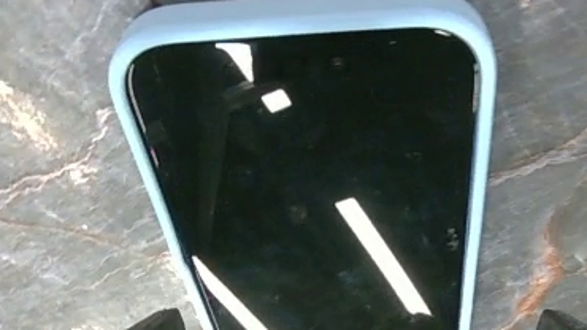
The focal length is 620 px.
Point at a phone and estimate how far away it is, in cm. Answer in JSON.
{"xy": [310, 130], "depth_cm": 13.0}
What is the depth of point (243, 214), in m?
0.146
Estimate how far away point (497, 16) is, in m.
0.124
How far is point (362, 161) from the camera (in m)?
0.136
